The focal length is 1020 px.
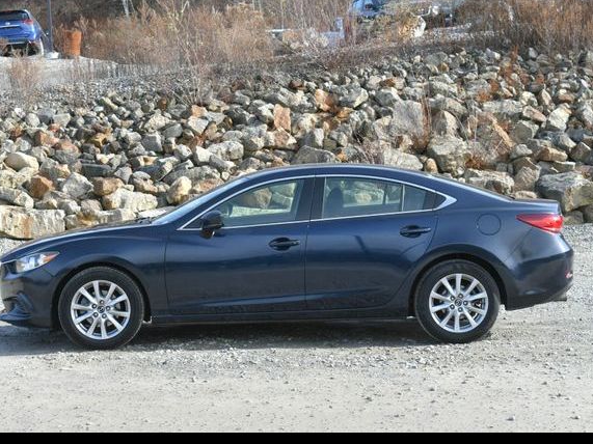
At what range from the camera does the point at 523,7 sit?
963 inches

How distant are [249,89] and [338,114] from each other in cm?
233

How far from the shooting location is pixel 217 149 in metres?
18.5

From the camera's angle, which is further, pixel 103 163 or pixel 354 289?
pixel 103 163

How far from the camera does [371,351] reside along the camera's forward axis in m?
8.14

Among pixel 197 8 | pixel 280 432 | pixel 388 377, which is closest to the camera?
pixel 280 432

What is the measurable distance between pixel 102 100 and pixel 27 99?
162 cm

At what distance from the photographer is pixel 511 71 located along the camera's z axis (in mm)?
22879

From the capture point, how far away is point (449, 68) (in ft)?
75.6

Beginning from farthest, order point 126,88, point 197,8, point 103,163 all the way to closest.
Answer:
point 197,8 → point 126,88 → point 103,163

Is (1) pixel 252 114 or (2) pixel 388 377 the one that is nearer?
(2) pixel 388 377

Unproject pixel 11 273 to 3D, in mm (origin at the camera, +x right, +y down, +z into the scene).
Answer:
(-2359, 426, 8458)

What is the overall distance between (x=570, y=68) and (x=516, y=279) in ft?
51.9

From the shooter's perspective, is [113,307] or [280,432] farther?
[113,307]

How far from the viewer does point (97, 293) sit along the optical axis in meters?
8.26

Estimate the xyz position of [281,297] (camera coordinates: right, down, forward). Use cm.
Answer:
(-12, 61, 826)

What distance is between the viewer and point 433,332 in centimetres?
824

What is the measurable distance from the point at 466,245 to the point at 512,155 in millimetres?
10590

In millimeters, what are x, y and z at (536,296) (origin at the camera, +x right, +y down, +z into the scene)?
(1937, 599, 8299)

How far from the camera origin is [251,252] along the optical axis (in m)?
8.23

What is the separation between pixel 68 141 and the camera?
19.1m

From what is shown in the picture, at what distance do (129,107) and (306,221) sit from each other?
13.2m

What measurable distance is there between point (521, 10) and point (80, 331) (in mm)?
18760
